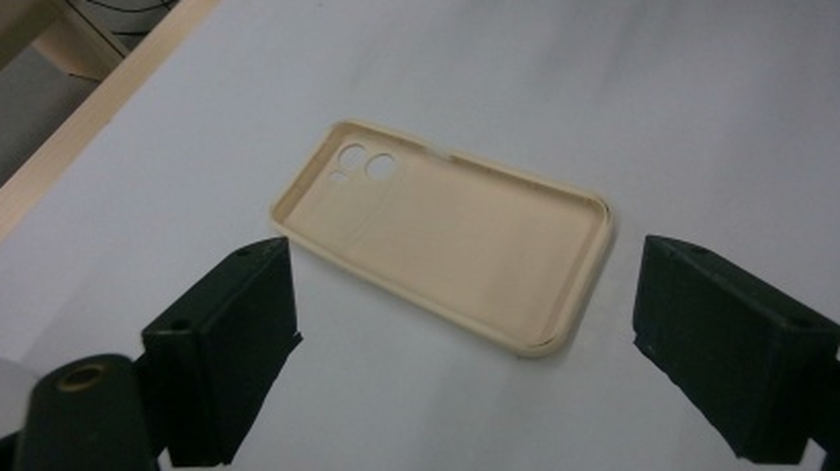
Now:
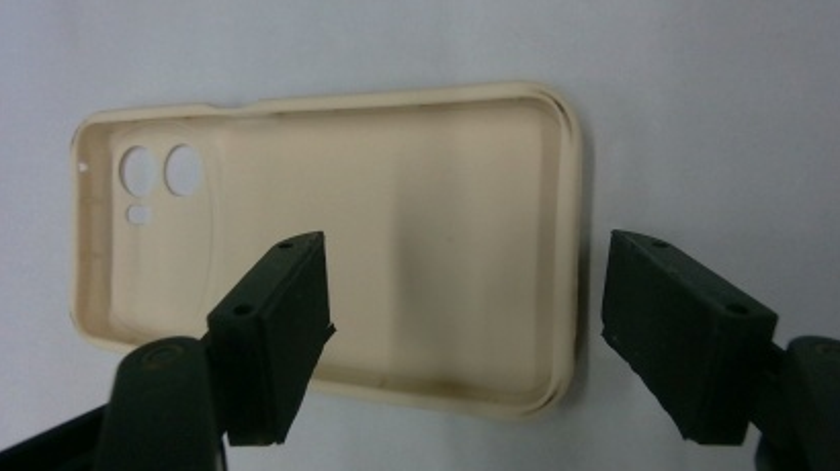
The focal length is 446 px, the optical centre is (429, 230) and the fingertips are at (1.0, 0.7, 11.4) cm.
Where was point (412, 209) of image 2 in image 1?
[505, 234]
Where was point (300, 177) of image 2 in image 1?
[448, 196]
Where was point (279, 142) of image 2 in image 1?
[446, 174]
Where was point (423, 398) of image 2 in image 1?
[464, 318]
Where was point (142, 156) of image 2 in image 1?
[358, 151]
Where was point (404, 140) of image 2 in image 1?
[517, 199]
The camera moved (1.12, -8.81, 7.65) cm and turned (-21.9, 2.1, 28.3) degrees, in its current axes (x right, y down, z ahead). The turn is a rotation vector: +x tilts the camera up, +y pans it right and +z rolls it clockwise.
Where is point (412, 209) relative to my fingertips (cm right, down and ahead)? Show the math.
In image 1: (505, 234)
Lens distortion: small
Corrected for the turn = (505, 234) rotated by (21.9, -2.1, -28.3) degrees = (443, 26)
Parallax in y = 26 - 209 = -183 px
Pixels from centre = 26 - 230 = -204 px
Depth = (focal length * move down - pixels from centre * move ahead) / parallax = (446 * (-8.81) - (-204) * 7.65) / (-183) = (-3929.26 - (-1560.6)) / (-183) = -2368.66 / (-183) = 12.9 cm
Right of the camera = (x - centre x) * depth / focal length = (412 - 429) * 12.9 / 446 = -0.5 cm
Down from the camera = (y - centre y) * depth / focal length = (209 - 230) * 12.9 / 446 = -0.6 cm
Offset = (right, down, depth) - fingertips = (-0.5, -0.6, 12.9) - (1.0, 0.7, 11.4) = (-1.5, -1.3, 1.5) cm
Between the fingers? no
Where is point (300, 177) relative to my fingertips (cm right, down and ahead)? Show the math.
In image 1: (448, 196)
Lens distortion: small
Corrected for the turn = (448, 196) rotated by (21.9, -2.1, -28.3) degrees = (368, 16)
Parallax in y = 16 - 177 = -161 px
Pixels from centre = 16 - 230 = -214 px
Depth = (focal length * move down - pixels from centre * move ahead) / parallax = (446 * (-8.81) - (-214) * 7.65) / (-161) = (-3929.26 - (-1637.1)) / (-161) = -2292.16 / (-161) = 14.2 cm
Right of the camera = (x - centre x) * depth / focal length = (300 - 429) * 14.2 / 446 = -4.1 cm
Down from the camera = (y - centre y) * depth / focal length = (177 - 230) * 14.2 / 446 = -1.7 cm
Offset = (right, down, depth) - fingertips = (-4.1, -1.7, 14.2) - (1.0, 0.7, 11.4) = (-5.1, -2.4, 2.8) cm
Between the fingers? no
